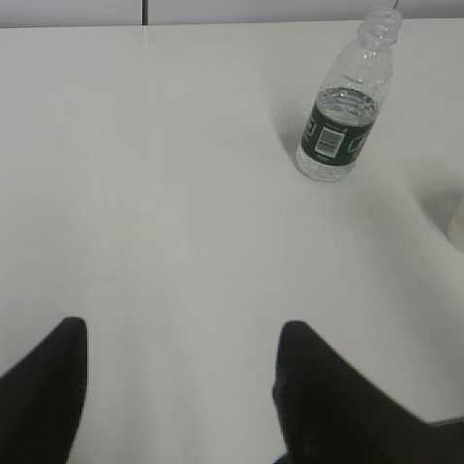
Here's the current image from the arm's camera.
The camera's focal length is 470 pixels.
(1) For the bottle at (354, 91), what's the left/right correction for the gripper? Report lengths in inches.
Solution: It comes to 5.9in right.
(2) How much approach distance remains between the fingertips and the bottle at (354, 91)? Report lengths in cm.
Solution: Looks like 33.3cm.
